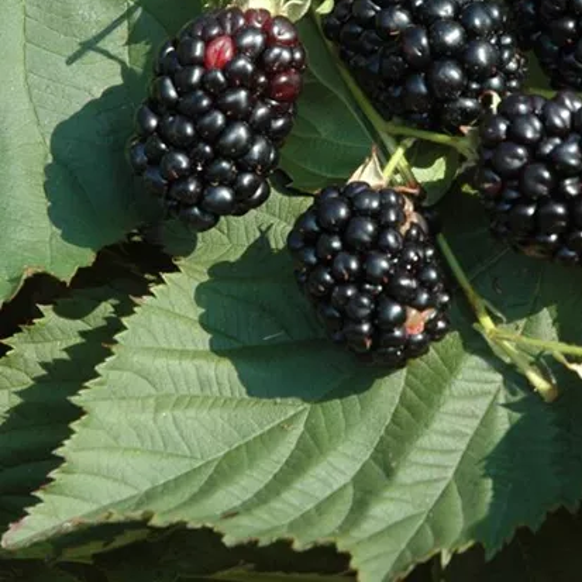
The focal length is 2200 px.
Distance of the blackberry seen at 217,114 relative to point 166,135?
Answer: 0.7 centimetres
So is point 166,135 further from the camera than 10 centimetres, would you say?
Answer: yes
What is the depth value of the blackberry seen at 217,114?
Answer: 26.7 centimetres
Tell me the distance from the viewpoint to point 24,261.
Answer: 29.0 centimetres
